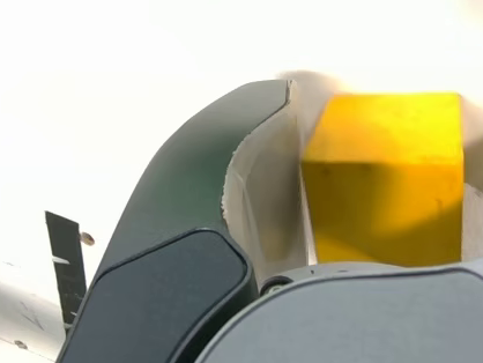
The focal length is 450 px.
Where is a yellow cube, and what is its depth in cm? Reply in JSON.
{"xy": [383, 161], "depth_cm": 10.9}
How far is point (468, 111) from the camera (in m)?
0.14
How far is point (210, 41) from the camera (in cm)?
15.2
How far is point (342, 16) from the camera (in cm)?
13.6
